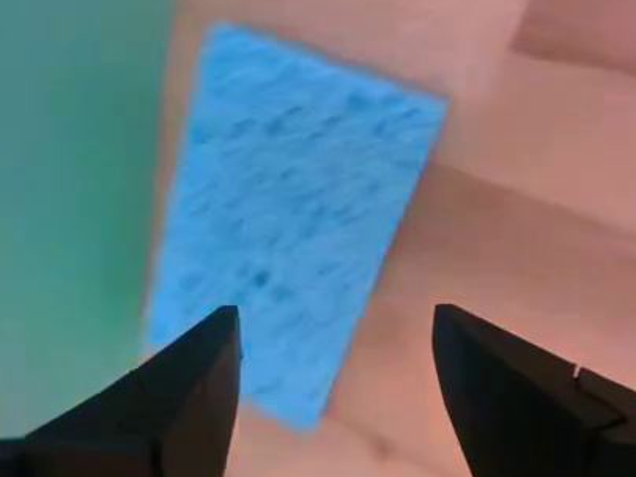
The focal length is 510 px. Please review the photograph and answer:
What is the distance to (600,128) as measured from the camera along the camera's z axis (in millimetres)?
118

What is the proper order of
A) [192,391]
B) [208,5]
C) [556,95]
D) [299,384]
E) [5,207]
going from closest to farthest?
[192,391] < [556,95] < [208,5] < [299,384] < [5,207]

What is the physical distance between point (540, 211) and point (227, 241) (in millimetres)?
88

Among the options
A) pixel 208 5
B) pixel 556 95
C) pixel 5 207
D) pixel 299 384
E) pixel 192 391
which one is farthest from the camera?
pixel 5 207

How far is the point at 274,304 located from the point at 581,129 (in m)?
0.10

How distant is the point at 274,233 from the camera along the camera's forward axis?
15.2 centimetres

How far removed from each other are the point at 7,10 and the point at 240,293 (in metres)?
0.12

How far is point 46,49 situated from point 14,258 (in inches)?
3.36

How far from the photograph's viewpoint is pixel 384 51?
13.0 centimetres

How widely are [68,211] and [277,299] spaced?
87mm

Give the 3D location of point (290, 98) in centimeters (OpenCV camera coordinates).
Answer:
(-0.8, -3.8, 13.9)

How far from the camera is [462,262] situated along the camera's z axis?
138 mm

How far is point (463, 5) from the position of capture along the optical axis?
0.396 ft

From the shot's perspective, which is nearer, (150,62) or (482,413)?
(482,413)

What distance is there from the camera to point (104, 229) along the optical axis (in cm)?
17.9

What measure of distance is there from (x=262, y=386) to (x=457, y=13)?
0.406 feet

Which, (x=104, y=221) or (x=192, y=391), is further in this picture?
(x=104, y=221)

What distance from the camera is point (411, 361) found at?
0.500ft

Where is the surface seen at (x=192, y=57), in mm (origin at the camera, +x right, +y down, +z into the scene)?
(-37, -53, 148)

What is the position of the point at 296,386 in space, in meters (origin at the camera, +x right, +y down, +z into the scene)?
(-0.007, 0.048, 0.165)

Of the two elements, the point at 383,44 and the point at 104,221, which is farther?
the point at 104,221

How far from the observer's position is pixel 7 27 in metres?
0.17

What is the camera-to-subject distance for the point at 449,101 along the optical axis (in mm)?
128
